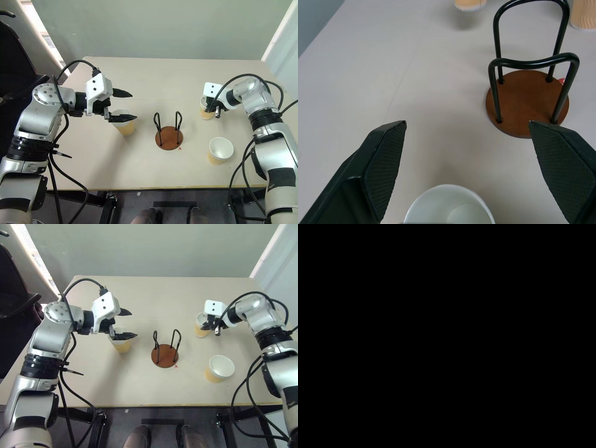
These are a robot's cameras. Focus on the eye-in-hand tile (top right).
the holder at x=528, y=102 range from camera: 24.8 cm.
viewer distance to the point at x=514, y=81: 27.1 cm.
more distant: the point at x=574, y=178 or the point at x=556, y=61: The point at x=556, y=61.
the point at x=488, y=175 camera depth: 22.9 cm.
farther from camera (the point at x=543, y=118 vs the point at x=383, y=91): The point at x=383, y=91.
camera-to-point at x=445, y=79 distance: 32.3 cm.
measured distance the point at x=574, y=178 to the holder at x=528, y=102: 19.7 cm.
